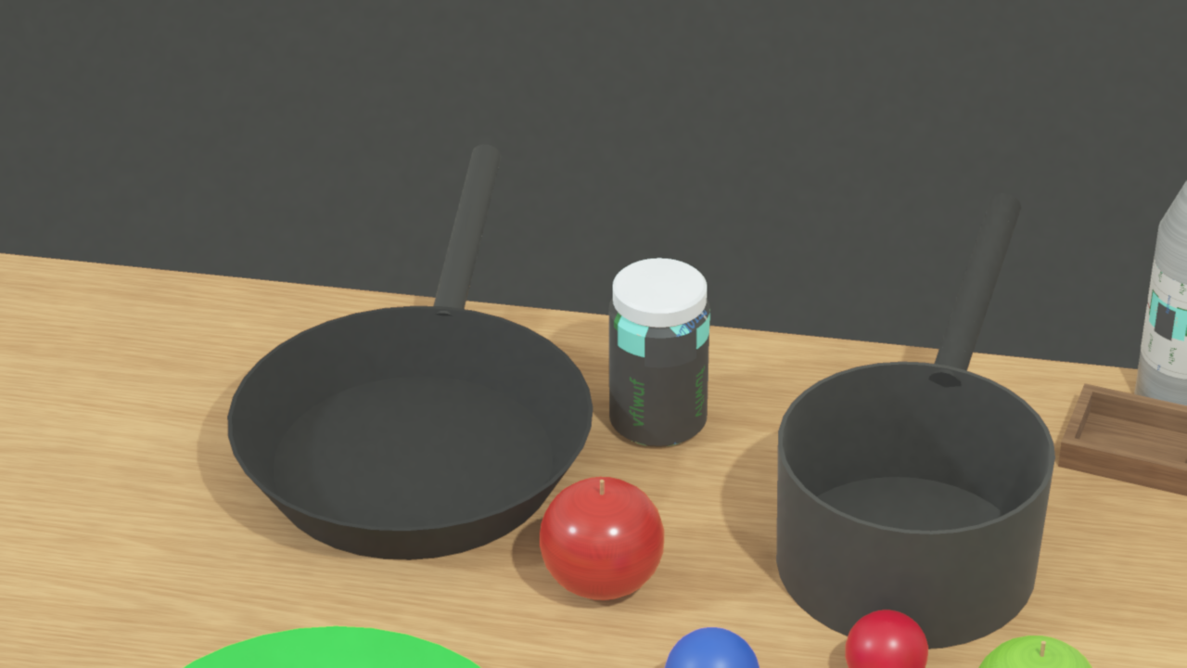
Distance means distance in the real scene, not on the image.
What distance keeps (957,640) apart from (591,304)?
171.8 cm

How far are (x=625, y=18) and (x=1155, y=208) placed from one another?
2.817 feet

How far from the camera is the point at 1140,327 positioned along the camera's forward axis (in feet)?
10.723

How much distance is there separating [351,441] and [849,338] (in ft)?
5.071

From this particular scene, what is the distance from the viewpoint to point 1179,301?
174.3cm

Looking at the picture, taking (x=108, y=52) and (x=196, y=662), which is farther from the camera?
(x=108, y=52)

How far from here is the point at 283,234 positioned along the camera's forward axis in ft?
11.290

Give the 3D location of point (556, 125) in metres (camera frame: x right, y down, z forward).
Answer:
(-0.050, -0.287, 3.653)

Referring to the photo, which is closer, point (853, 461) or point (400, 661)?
point (400, 661)

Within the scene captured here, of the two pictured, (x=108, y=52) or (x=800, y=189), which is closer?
(x=800, y=189)

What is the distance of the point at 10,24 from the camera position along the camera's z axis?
3886 mm

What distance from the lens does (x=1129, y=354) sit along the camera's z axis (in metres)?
3.222

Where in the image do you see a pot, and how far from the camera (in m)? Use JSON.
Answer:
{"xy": [917, 479], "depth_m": 1.748}

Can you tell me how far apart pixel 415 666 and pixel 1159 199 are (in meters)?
2.126

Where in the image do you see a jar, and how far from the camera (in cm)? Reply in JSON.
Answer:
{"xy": [658, 353], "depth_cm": 172.9}

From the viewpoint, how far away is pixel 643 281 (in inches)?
68.46

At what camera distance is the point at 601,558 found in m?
1.615

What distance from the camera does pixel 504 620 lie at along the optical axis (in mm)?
1646

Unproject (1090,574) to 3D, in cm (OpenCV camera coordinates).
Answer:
(31.4, 15.2, 167.7)
